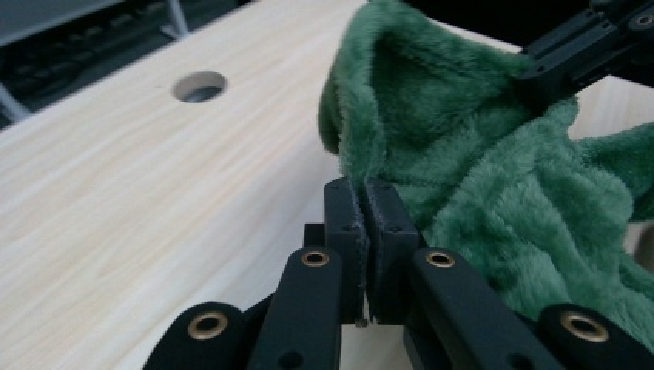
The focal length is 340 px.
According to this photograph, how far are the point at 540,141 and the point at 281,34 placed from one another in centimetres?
32.7

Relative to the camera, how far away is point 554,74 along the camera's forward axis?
0.435ft

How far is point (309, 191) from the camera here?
237mm

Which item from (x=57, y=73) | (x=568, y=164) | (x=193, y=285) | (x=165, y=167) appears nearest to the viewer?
(x=568, y=164)

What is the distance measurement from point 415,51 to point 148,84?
0.932ft

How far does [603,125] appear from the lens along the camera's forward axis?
0.287m

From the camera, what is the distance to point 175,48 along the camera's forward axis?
0.359 m

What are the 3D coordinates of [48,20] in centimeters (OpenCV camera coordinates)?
(-104.5, -61.8, 125.2)

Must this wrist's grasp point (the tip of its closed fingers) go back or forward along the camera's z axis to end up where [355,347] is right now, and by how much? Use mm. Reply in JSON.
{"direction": "forward", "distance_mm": 61}

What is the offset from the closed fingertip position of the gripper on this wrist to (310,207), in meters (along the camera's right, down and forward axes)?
(-0.021, 0.009, 0.117)

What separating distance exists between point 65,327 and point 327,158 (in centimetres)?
19.0

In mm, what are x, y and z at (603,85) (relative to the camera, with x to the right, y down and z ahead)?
(272, -97, 324)

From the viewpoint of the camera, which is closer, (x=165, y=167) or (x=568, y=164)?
(x=568, y=164)

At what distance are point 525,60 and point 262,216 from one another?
16.9 centimetres

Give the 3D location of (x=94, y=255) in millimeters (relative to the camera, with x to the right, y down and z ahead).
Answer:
(-143, 44, 205)

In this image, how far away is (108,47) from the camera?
158.8cm

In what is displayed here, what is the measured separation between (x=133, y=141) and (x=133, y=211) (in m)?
0.073

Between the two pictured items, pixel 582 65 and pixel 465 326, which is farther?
pixel 582 65

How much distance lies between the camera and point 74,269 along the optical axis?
199mm

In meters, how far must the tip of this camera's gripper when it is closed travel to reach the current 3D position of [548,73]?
0.094

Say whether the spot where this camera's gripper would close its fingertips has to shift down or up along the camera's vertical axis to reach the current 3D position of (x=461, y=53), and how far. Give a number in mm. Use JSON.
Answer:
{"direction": "up", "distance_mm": 60}

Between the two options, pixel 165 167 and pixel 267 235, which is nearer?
pixel 267 235

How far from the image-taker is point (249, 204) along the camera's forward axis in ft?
0.756

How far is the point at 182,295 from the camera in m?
0.190

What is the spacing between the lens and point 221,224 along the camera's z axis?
8.66 inches

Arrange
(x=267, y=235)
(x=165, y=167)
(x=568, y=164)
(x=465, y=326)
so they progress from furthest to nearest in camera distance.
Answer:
(x=165, y=167) → (x=267, y=235) → (x=568, y=164) → (x=465, y=326)

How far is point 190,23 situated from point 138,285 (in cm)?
186.4
